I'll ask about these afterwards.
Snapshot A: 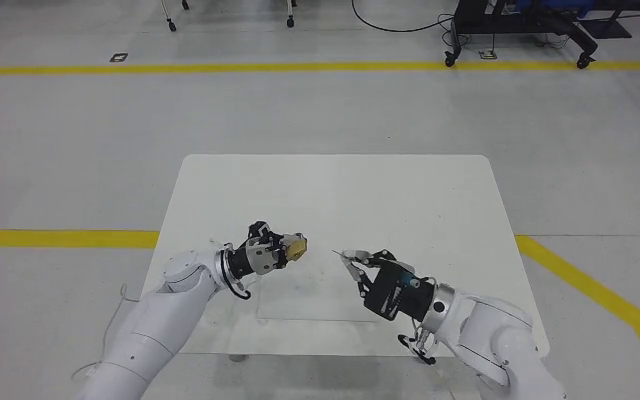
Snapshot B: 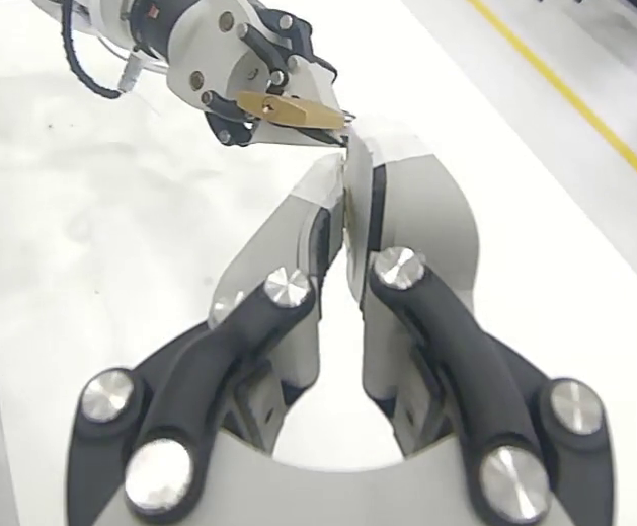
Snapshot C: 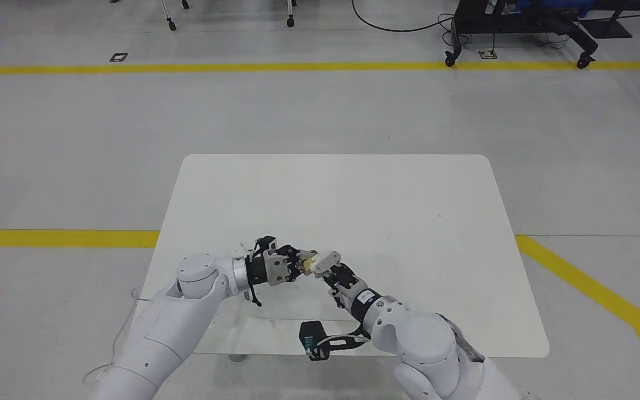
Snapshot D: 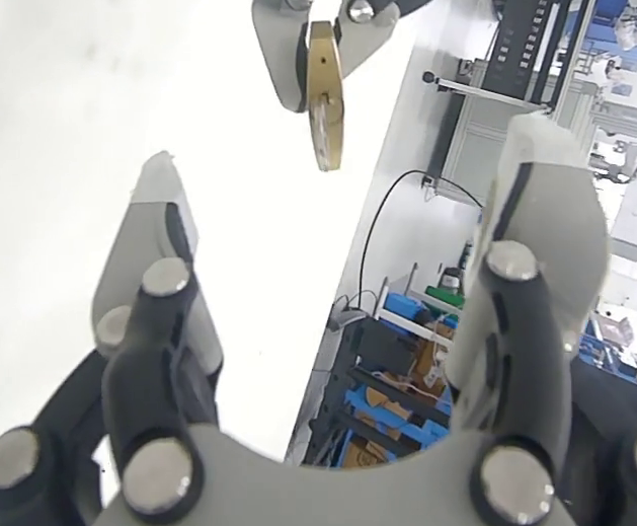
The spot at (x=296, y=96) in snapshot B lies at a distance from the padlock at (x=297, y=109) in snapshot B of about 1.4 centimeters.
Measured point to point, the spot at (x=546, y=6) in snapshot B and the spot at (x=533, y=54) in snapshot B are 65.0 centimeters apart.
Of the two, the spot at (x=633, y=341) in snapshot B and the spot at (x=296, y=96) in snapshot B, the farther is the spot at (x=633, y=341) in snapshot B.
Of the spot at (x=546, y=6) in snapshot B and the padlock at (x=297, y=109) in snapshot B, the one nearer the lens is the padlock at (x=297, y=109) in snapshot B.
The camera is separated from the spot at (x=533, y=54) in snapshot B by 217.9 centimeters.
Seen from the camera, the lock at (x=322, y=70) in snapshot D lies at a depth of 15.5 centimeters.
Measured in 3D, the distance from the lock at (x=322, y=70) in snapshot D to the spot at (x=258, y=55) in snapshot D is 19.8 centimeters.
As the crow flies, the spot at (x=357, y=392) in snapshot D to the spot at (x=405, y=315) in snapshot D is 71.4 centimeters.
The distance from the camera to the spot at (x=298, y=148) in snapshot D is 43.1 centimeters.
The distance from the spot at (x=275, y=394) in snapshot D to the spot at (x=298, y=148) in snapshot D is 31.4 centimeters.
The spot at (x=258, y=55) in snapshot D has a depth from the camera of 32.9 centimeters.
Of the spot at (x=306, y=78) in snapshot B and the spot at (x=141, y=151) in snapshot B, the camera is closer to the spot at (x=306, y=78) in snapshot B.
